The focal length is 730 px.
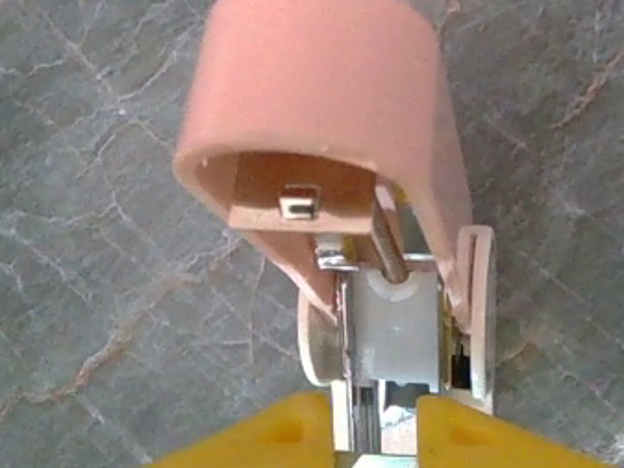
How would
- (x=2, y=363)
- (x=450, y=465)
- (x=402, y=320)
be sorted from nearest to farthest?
(x=450, y=465) → (x=402, y=320) → (x=2, y=363)

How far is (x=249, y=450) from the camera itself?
0.08 m

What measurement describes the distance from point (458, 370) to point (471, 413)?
2.7 centimetres

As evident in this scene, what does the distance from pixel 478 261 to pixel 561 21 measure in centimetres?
4.2

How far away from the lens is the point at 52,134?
0.14 m

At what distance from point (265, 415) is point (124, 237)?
6.6 centimetres

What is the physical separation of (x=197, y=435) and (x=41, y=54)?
3.11 inches

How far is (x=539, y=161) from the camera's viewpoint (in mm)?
116

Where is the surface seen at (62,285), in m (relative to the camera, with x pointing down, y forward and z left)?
(0.010, 0.149, 0.049)

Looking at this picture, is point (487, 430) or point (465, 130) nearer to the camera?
point (487, 430)

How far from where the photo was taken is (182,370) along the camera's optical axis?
0.477 feet

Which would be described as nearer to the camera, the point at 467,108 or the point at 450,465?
the point at 450,465

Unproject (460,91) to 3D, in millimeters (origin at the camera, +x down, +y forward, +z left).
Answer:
(-24, 117, -25)

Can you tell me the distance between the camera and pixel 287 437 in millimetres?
84

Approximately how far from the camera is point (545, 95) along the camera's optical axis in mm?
113

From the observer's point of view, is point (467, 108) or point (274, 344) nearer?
point (467, 108)

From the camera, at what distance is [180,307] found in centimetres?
14.2

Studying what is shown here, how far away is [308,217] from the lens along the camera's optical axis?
7.0 centimetres

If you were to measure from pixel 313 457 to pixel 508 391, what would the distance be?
0.06m

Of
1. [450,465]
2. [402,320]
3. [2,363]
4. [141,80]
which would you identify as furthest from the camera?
[2,363]

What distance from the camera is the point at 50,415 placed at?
0.516 ft

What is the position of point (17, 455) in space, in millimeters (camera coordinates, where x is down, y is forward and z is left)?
(46, 162, 61)

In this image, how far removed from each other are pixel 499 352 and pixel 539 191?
0.096 feet
